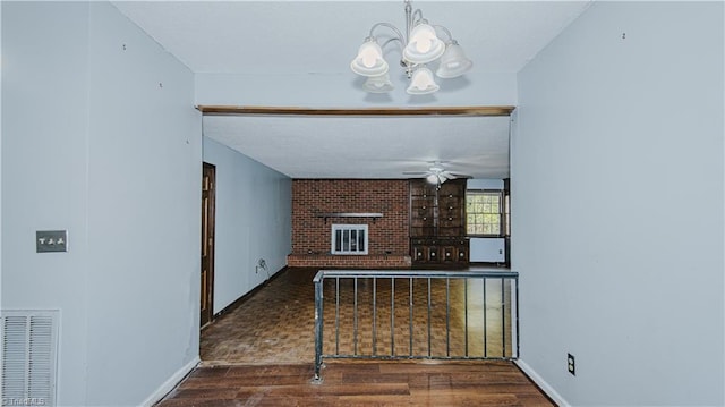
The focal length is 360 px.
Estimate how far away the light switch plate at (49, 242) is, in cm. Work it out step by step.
Endpoints: (35, 242), (67, 242)
Physical span ≈ 15.2 cm
Span in the image = 67 − 35 = 32 px
Distance from the camera = focal length × physical span ÷ span in the image = 360 × 15.2 ÷ 32 = 171.0 cm
